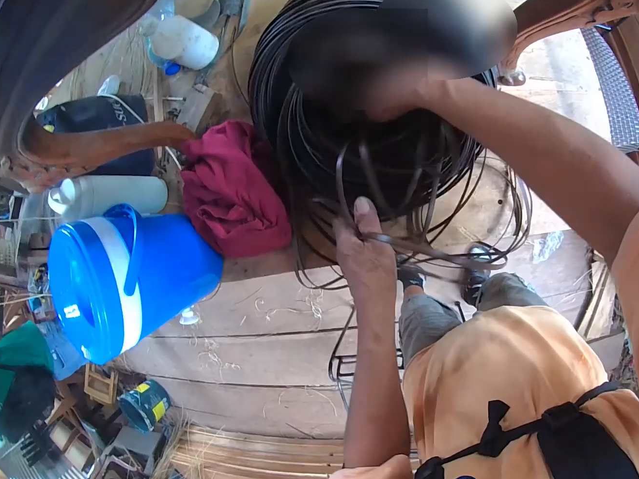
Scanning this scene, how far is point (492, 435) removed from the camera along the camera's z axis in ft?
0.64

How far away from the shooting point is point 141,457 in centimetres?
142.3

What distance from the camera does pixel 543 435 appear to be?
0.15 m

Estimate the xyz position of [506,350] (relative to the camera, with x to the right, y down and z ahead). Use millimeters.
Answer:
(212, 128, 277)

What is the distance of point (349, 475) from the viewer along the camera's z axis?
10.55 inches

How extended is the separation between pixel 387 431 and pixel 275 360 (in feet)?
4.03

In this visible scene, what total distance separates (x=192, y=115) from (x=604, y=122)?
666 mm

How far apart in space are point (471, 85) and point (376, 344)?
26.3 centimetres

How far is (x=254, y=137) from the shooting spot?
38.4 centimetres

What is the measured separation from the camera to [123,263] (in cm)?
28.2

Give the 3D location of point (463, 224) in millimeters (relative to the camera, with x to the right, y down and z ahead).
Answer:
(191, -22, 365)

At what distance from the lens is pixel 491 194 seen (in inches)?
13.72

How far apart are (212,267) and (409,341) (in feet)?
1.54

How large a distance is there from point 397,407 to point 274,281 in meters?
1.02

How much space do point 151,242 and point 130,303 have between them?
82mm

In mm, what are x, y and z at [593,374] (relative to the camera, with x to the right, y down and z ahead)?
(305, 154, 203)

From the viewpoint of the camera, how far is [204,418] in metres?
1.63

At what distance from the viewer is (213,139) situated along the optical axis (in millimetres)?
371
